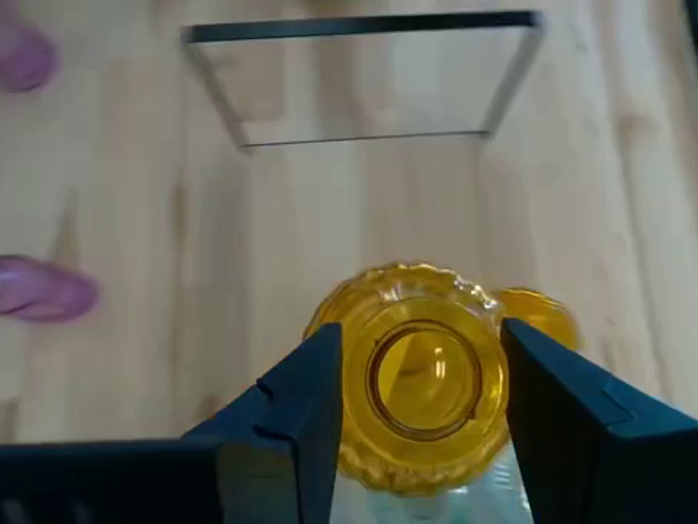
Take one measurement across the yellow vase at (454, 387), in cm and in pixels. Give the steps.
Actual size: about 4.7 cm
Edge pixels: (423, 263), (476, 475)
Size in the image = sqrt((476 - 423)^2 + (475 - 263)^2) = 219 px
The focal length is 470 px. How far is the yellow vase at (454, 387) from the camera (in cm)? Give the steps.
Distance = focal length * actual size / size in the image = 470 * 4.7 / 219 = 10.1 cm
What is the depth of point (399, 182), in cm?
38.5
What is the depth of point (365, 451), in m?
0.098
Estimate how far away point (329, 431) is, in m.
0.078
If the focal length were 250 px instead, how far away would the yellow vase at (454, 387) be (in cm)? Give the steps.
Distance = focal length * actual size / size in the image = 250 * 4.7 / 219 = 5.4 cm
